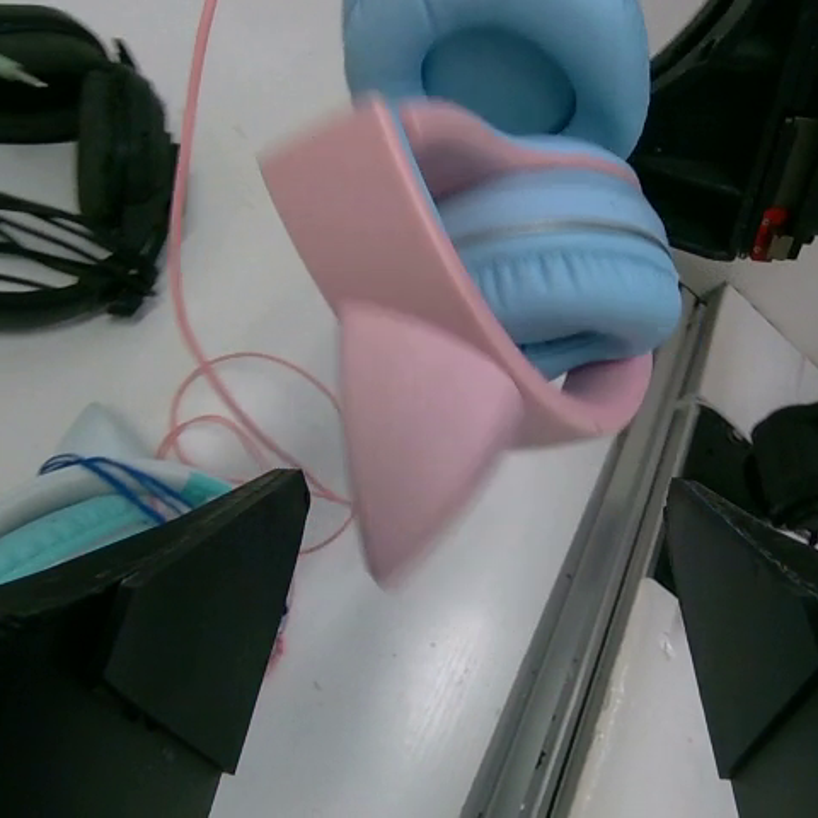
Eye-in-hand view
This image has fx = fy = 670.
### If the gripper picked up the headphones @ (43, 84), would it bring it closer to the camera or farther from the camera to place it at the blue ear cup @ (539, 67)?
closer

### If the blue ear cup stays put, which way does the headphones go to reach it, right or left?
right

